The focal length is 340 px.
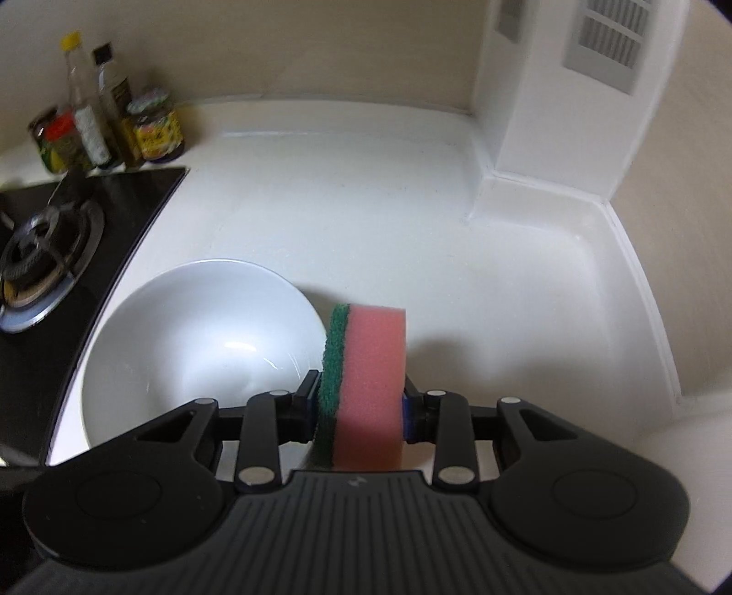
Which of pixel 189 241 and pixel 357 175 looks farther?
pixel 357 175

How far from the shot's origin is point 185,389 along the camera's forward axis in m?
0.211

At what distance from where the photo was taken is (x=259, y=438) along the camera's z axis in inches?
2.77

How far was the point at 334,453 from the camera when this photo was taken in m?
0.103

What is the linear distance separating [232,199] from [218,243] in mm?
65

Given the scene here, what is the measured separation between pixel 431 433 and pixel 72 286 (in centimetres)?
36.9

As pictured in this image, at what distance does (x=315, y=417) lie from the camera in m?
0.105

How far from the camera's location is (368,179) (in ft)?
1.216

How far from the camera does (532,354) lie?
0.824 feet

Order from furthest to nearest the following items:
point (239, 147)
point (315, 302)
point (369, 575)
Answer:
point (239, 147), point (315, 302), point (369, 575)

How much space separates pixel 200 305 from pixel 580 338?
31.1 cm

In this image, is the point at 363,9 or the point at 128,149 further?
the point at 128,149

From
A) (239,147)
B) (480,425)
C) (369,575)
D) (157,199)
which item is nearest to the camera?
(369,575)

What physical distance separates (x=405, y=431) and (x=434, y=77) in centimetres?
40.9

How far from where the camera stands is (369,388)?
0.110 meters

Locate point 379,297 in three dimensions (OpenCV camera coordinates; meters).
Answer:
(0.018, 0.003, 0.279)

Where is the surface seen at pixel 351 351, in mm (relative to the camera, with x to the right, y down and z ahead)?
(-2, 19, 116)

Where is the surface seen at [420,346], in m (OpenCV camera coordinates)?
(0.048, 0.039, 0.255)

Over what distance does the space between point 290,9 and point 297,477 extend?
0.445m

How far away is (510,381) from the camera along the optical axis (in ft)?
0.782

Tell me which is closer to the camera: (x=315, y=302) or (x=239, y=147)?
(x=315, y=302)

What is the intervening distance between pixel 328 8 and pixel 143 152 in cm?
30.8

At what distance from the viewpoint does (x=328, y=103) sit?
1.281 ft
